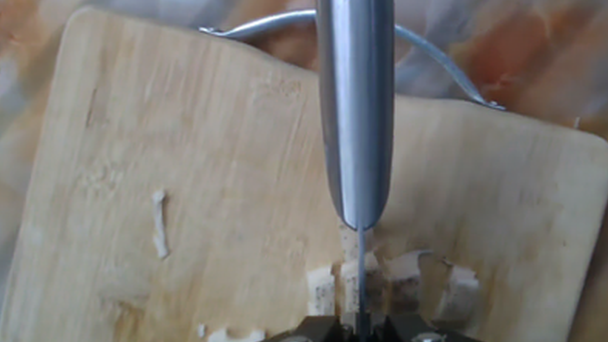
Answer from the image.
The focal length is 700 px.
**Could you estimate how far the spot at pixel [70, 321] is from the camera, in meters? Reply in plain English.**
Seen from the camera, the spot at pixel [70, 321] lies at a depth of 0.309 meters.

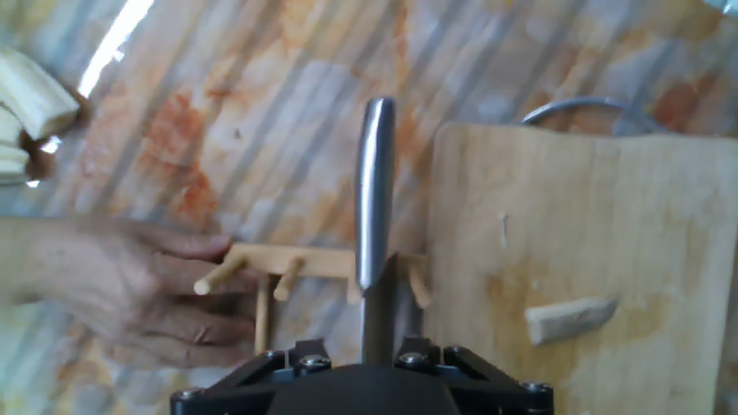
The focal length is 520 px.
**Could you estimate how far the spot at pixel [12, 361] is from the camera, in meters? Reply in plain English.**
Seen from the camera, the spot at pixel [12, 361] lies at a depth of 0.418 meters.

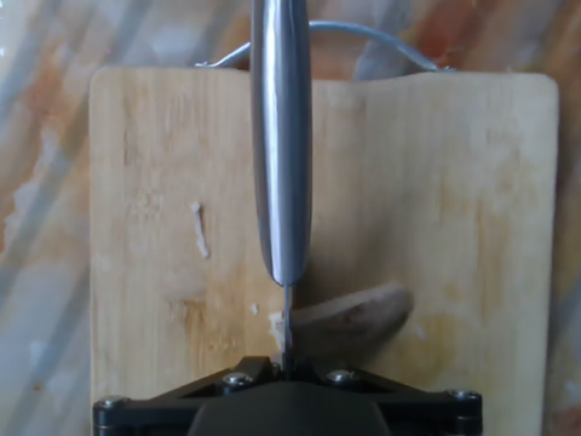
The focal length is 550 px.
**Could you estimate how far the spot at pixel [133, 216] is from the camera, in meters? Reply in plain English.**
Seen from the camera, the spot at pixel [133, 216] lies at a depth of 0.273 meters.

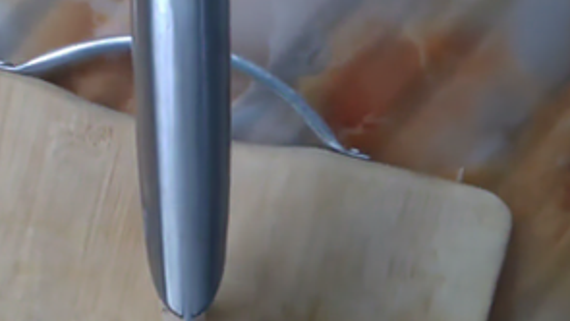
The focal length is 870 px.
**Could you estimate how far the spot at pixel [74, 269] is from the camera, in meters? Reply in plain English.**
Seen from the camera, the spot at pixel [74, 269] lies at a depth of 0.284 meters.

